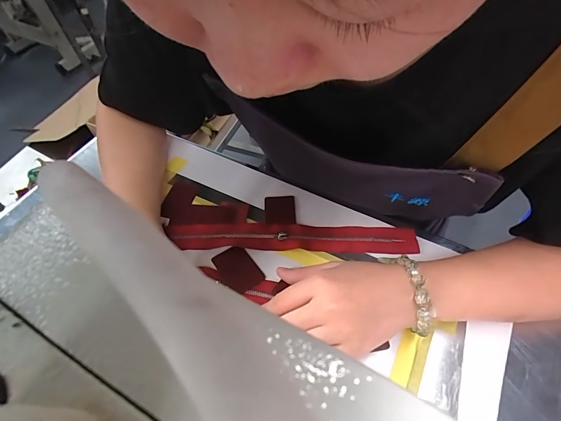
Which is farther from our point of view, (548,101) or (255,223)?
(255,223)

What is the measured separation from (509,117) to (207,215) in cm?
29.4

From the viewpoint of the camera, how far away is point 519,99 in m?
0.190

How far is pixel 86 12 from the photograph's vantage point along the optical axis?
1.468m

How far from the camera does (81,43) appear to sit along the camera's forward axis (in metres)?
1.994

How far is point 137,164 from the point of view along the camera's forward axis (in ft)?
1.229

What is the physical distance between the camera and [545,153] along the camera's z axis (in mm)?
202

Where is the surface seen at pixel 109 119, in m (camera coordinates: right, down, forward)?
(-0.202, -0.107, 0.384)

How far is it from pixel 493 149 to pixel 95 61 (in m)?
2.415

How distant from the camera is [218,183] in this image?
0.417 meters

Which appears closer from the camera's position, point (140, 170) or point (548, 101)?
point (548, 101)

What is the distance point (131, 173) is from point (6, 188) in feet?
2.265

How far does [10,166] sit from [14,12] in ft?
4.968

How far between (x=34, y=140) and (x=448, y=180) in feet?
3.412

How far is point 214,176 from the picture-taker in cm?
42.1

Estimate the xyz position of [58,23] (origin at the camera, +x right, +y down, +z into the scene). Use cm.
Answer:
(-127.4, -107.0, 186.4)

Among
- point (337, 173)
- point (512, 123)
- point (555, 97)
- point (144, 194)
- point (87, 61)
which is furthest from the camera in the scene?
point (87, 61)

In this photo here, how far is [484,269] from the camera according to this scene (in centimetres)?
26.4

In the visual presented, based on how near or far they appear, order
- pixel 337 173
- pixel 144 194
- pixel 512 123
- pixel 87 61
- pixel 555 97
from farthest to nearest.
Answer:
pixel 87 61
pixel 144 194
pixel 337 173
pixel 512 123
pixel 555 97

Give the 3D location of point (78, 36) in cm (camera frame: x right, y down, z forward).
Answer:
(-123.8, -106.4, 199.2)

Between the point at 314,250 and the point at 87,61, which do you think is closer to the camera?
the point at 314,250

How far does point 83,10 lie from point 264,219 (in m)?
1.651

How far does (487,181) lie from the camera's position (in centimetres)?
23.5
